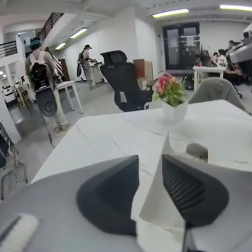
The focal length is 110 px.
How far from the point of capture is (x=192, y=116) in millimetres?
332

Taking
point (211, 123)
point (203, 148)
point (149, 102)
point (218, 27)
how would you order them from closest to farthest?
point (203, 148)
point (211, 123)
point (149, 102)
point (218, 27)

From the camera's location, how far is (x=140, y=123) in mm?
373

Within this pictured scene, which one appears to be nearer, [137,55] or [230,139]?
[230,139]

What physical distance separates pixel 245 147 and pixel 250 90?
152.23 inches

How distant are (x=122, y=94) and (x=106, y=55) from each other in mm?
532

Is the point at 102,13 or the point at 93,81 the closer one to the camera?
the point at 102,13

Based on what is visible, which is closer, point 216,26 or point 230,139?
point 230,139

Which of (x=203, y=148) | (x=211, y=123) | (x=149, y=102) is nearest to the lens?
(x=203, y=148)

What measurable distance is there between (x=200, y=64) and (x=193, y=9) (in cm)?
290.2

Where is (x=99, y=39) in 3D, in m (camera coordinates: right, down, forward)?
(-1.285, -3.386, 3.444)

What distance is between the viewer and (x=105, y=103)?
9.464 ft

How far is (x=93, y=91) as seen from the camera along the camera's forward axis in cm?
384.0

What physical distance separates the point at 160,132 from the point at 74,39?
6.41 meters

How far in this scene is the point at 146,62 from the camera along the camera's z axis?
308.8 cm

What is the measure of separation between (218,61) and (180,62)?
9.272 ft

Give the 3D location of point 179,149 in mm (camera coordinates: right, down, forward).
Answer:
(130, 62, 240)

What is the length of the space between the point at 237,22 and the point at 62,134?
23.496 ft

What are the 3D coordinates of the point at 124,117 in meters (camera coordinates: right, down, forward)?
(-0.006, -0.033, 0.427)

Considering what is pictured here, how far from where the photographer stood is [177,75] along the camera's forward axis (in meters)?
4.50

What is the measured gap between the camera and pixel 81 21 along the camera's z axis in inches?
110.50

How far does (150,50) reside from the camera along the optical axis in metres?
3.42

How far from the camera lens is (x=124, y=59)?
999 mm
